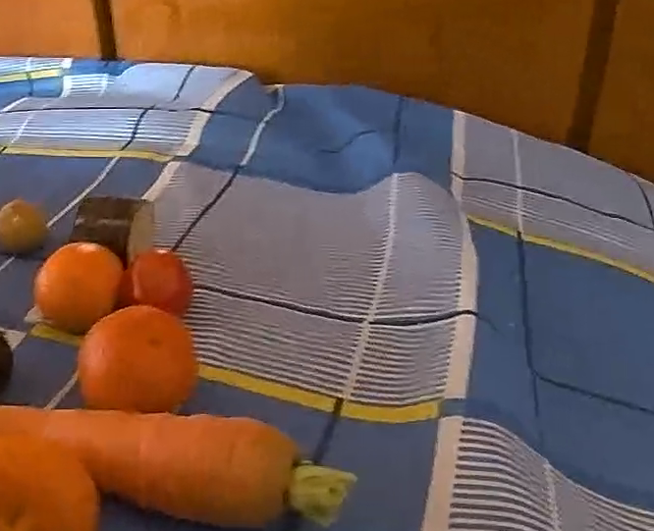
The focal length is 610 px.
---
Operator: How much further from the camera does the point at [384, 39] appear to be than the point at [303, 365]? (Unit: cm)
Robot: 22.4
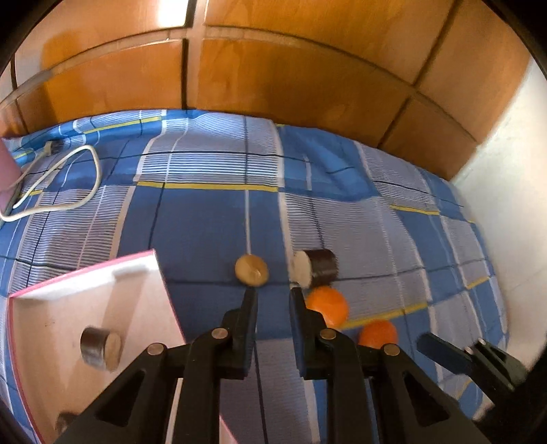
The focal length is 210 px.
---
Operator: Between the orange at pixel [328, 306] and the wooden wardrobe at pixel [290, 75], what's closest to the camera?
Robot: orange
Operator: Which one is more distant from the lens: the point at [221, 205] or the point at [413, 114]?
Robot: point at [413, 114]
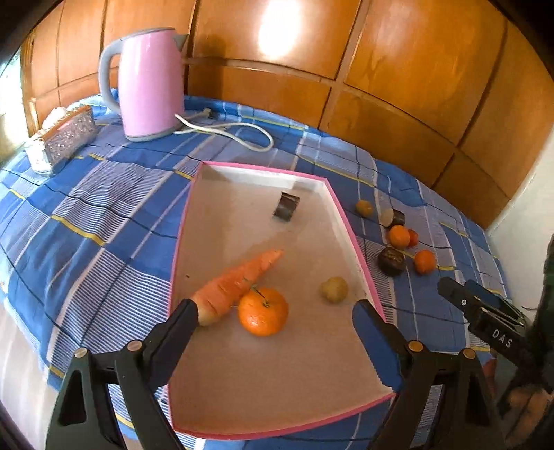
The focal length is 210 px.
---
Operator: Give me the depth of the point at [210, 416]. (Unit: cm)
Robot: 11.6
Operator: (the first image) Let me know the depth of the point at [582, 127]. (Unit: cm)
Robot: 44.0
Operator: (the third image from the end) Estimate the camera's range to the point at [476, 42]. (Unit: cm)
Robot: 42.8
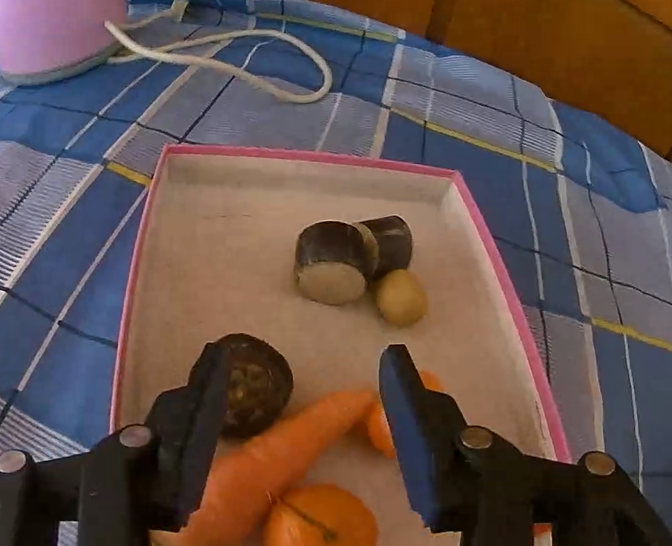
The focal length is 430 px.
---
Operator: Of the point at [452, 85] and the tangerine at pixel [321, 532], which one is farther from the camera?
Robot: point at [452, 85]
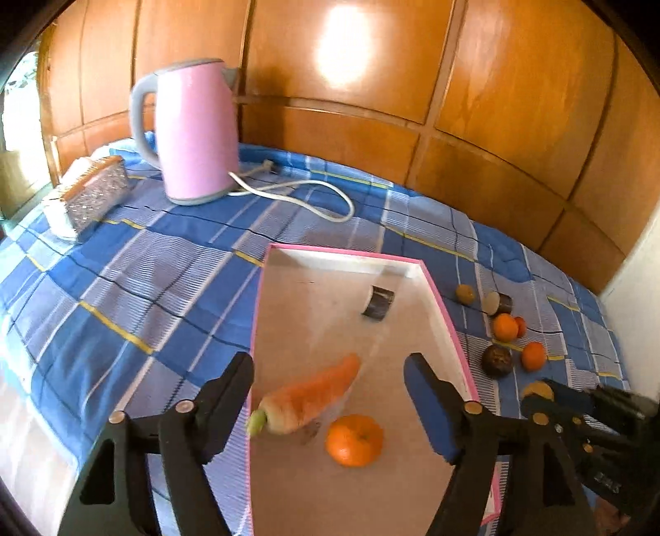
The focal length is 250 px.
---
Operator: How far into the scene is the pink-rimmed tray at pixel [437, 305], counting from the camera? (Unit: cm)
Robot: 26.0
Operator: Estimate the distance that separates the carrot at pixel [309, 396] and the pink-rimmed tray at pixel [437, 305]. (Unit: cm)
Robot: 17.2
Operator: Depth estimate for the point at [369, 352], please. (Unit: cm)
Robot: 23.1
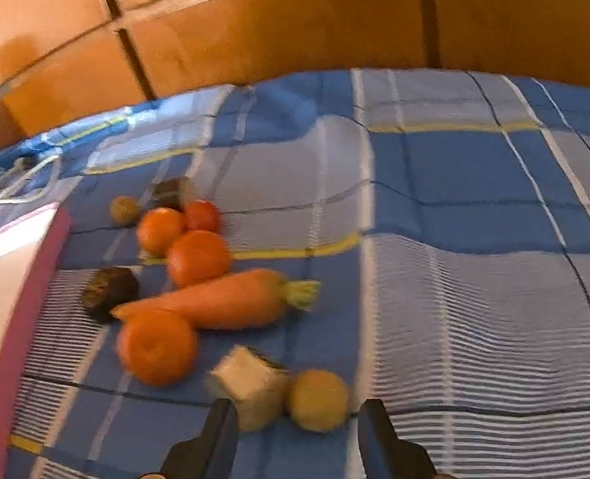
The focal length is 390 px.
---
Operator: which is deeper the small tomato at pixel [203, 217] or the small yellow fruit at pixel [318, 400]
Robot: small tomato
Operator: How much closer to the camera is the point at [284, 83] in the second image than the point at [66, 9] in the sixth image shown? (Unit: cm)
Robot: 16.7
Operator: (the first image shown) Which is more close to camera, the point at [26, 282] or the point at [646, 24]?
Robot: point at [26, 282]
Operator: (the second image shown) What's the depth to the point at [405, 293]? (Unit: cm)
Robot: 20.9
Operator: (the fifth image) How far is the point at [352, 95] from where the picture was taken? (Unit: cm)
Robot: 37.1
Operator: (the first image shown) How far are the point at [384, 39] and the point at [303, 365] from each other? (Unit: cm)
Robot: 31.3
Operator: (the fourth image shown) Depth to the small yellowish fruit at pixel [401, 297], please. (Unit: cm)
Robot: 21.1
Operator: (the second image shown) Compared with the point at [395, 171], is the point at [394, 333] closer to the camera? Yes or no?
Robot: Yes.
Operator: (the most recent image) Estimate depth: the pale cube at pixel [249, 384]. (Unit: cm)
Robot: 15.1
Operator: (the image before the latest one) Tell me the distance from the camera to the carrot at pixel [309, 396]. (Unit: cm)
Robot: 16.6
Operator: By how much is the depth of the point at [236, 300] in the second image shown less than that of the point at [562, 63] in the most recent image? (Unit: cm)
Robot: 22.4
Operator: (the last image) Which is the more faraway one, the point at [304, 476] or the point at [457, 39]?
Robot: point at [457, 39]
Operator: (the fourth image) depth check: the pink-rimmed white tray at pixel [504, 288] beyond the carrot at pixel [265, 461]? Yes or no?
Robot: Yes.
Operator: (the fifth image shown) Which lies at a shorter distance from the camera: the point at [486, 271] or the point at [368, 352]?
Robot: point at [368, 352]
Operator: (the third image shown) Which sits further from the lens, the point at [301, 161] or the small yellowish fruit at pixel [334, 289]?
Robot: point at [301, 161]
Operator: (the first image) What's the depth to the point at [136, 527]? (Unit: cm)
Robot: 15.1
